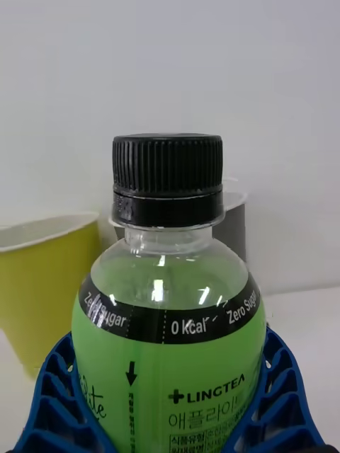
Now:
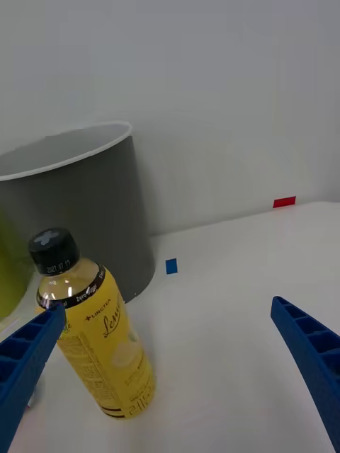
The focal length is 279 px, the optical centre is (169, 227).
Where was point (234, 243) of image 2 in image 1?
[325, 307]
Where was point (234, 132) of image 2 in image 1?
[324, 199]
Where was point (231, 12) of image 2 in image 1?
[329, 101]
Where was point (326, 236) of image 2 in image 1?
out of view
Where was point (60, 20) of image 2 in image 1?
[189, 106]
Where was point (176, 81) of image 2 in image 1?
[276, 153]
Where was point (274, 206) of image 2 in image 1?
out of view
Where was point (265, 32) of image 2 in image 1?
out of view
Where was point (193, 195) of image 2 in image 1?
[280, 256]
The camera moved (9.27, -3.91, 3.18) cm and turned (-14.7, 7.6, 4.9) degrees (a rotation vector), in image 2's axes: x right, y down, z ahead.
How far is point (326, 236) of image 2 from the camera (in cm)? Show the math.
Same point in image 1: out of view, so can't triangulate
Depth ≈ 45.4 cm
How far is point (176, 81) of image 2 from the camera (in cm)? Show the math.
Same point in image 1: (276, 153)
Lens distortion: small
Without the rotation = (276, 153) rotated by (14.7, -7.6, -4.9) degrees = (234, 66)
Parallax in x = 234 - 176 = 58 px
Pixels from centre = 234 - 169 = 65 px
Depth = (focal length * move right - pixels from centre * move ahead) / parallax = (279 * 9.27 - 65 * 3.18) / 58 = (2586.33 - 206.7) / 58 = 2379.63 / 58 = 41.0 cm
